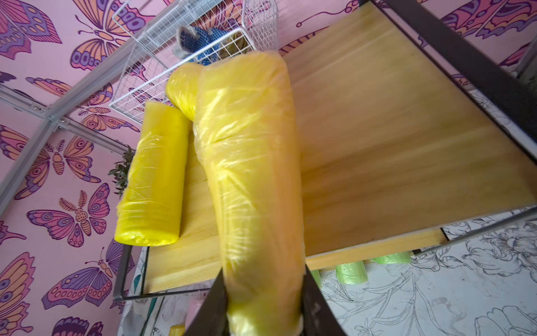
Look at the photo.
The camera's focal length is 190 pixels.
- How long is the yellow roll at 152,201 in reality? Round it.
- 14 centimeters.
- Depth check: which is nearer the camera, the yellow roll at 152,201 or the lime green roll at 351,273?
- The yellow roll.
